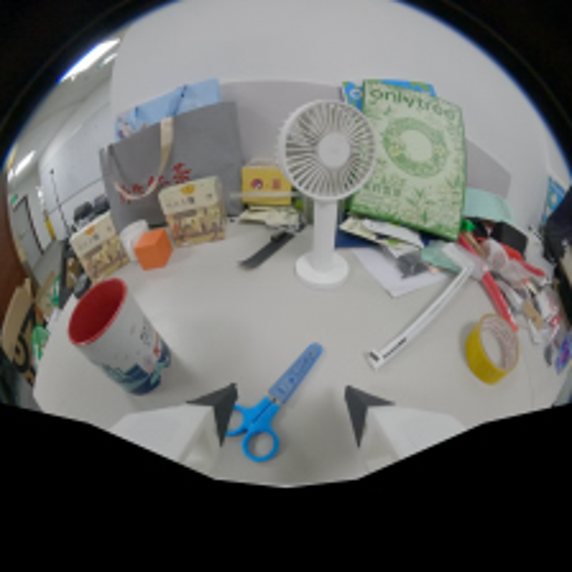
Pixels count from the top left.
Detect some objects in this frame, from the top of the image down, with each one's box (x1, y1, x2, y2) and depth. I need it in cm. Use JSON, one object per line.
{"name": "green onlytree package", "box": [350, 79, 467, 240], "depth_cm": 28.4}
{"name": "white handheld fan", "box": [278, 100, 378, 289], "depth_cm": 18.1}
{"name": "gray tote bag", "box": [100, 102, 243, 232], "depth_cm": 30.0}
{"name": "yellow box", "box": [243, 158, 291, 204], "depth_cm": 36.6}
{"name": "yellow box", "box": [158, 176, 225, 245], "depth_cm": 32.5}
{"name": "white mug", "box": [120, 220, 148, 260], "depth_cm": 32.1}
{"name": "orange cube", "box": [133, 227, 174, 271], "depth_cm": 30.4}
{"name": "black strap", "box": [240, 230, 294, 268], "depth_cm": 35.7}
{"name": "white plastic strip", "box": [368, 243, 472, 370], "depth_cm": 19.0}
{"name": "white mug", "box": [69, 278, 171, 393], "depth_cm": 17.7}
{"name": "blue scissors", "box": [227, 342, 322, 462], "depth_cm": 16.2}

